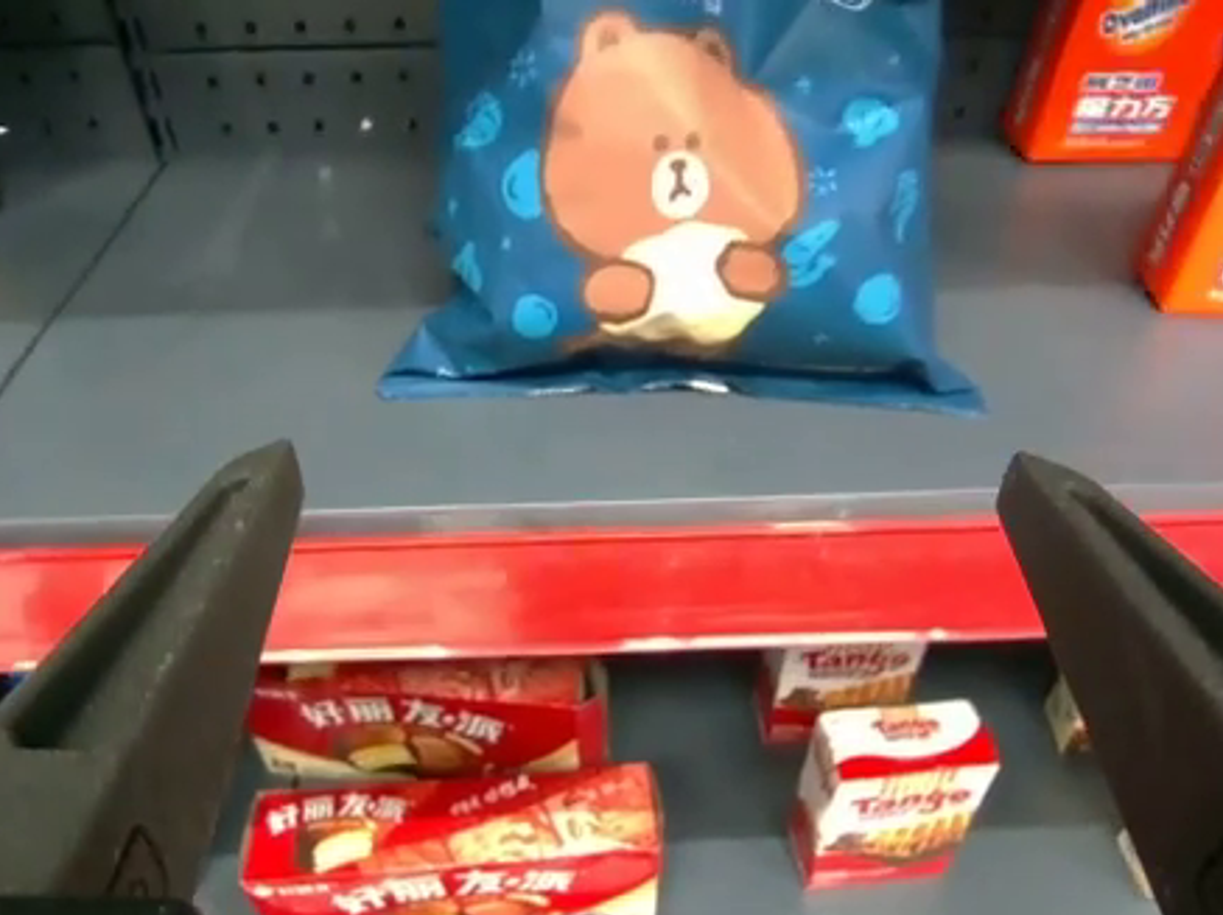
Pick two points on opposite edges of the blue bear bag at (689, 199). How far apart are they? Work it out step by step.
Physical span ~ 15.8 cm
Edges: (439, 193), (929, 205)
Span in pixels = sqrt((929 - 439)**2 + (205 - 193)**2) = 490 px
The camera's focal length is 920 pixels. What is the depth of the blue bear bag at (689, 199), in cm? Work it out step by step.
Depth = focal length * physical span / span in pixels = 920 * 15.8 / 490 = 29.7 cm
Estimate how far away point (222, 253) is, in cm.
40.6
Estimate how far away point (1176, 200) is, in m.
0.347
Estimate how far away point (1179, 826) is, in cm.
8.7
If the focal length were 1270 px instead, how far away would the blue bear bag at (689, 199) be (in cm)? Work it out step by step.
Depth = focal length * physical span / span in pixels = 1270 * 15.8 / 490 = 41.0 cm
